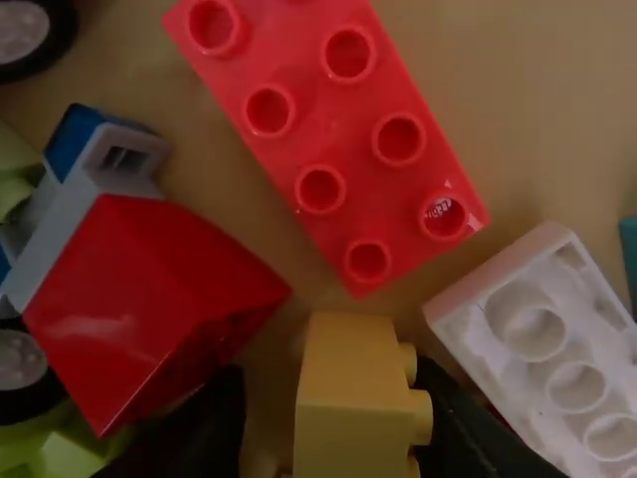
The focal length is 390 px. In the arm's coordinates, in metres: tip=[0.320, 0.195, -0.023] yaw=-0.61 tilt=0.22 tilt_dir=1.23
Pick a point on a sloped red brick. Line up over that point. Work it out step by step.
Sloped red brick: at (150, 300)
Where the gripper would land: (329, 383)
Offset right in the picture ≈ -0.026 m
Offset up in the picture ≈ 0.033 m
Picture right, in the arm's axes = (cos(yaw), sin(yaw)) = (cos(-0.61), sin(-0.61)) = (0.820, -0.573)
Picture up, in the arm's axes = (-sin(yaw), cos(yaw)) = (0.573, 0.820)
Move = offset right × picture right + offset up × picture up = -0.026 × (0.820, -0.573) + 0.033 × (0.573, 0.820) = (-0.002, 0.042) m
New position = tip + move = (0.320, 0.195) + (-0.002, 0.042) = (0.318, 0.237) m
Length of the move = √((-0.002)² + 0.042²) = 0.042 m
Lined up to begin with (within 0.02 m)? 0.042 ≥ 0.02, so no
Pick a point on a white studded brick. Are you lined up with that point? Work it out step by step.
White studded brick: at (562, 359)
Where the gripper would land: (329, 383)
Offset right in the picture ≈ 0.049 m
Offset up in the picture ≈ 0.014 m
Picture right, in the arm's axes = (cos(yaw), sin(yaw)) = (cos(-0.61), sin(-0.61)) = (0.820, -0.573)
Picture up, in the arm's axes = (-sin(yaw), cos(yaw)) = (0.573, 0.820)
Move = offset right × picture right + offset up × picture up = 0.049 × (0.820, -0.573) + 0.014 × (0.573, 0.820) = (0.048, -0.017) m
New position = tip + move = (0.320, 0.195) + (0.048, -0.017) = (0.368, 0.178) m
Length of the move = √(0.048² + (-0.017)²) = 0.051 m
Lined up (within 0.02 m)? 0.051 ≥ 0.02, so no
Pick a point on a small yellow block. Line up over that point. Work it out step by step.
Small yellow block: at (353, 399)
Where the gripper would land: (329, 383)
Offset right in the picture ≈ 0.006 m
Offset up in the picture ≈ 0.016 m, after correcting for the viewing angle (in raw pixels, the point is below the landing spot)
Picture right, in the arm's axes = (cos(yaw), sin(yaw)) = (cos(-0.61), sin(-0.61)) = (0.820, -0.573)
Picture up, in the arm's axes = (-sin(yaw), cos(yaw)) = (0.573, 0.820)
Move = offset right × picture right + offset up × picture up = 0.006 × (0.820, -0.573) + 0.016 × (0.573, 0.820) = (0.014, 0.010) m
New position = tip + move = (0.320, 0.195) + (0.014, 0.010) = (0.334, 0.205) m
Length of the move = √(0.014² + 0.010²) = 0.017 m
Lined up to begin with (within 0.02 m)? 0.017 < 0.02, so yes
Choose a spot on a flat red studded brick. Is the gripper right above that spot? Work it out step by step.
Flat red studded brick: at (328, 139)
Where the gripper would land: (329, 383)
Offset right in the picture ≈ 0.001 m
Offset up in the picture ≈ 0.058 m
Picture right, in the arm's axes = (cos(yaw), sin(yaw)) = (cos(-0.61), sin(-0.61)) = (0.820, -0.573)
Picture up, in the arm's axes = (-sin(yaw), cos(yaw)) = (0.573, 0.820)
Move = offset right × picture right + offset up × picture up = 0.001 × (0.820, -0.573) + 0.058 × (0.573, 0.820) = (0.034, 0.047) m
New position = tip + move = (0.320, 0.195) + (0.034, 0.047) = (0.354, 0.242) m
Length of the move = √(0.034² + 0.047²) = 0.058 m
Lined up (within 0.02 m)? 0.058 ≥ 0.02, so no
